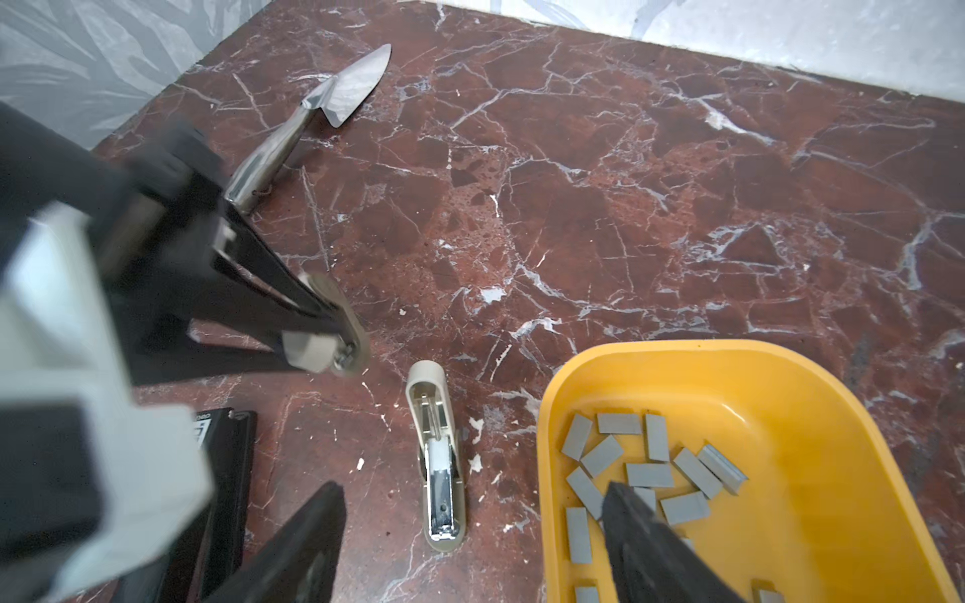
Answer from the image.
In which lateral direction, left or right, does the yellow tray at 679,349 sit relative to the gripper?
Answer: Right.
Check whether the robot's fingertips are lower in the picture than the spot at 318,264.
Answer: Yes.
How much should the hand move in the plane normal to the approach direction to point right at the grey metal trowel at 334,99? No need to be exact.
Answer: Left 0.15 meters / up 0.11 meters.
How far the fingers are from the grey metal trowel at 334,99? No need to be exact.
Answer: approx 0.43 meters
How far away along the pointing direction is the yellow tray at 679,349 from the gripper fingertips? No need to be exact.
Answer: About 0.10 meters.
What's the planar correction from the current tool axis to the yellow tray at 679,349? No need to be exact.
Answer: Right 0.12 meters / down 0.02 meters.
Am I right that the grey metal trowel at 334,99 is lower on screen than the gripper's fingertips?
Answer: No.
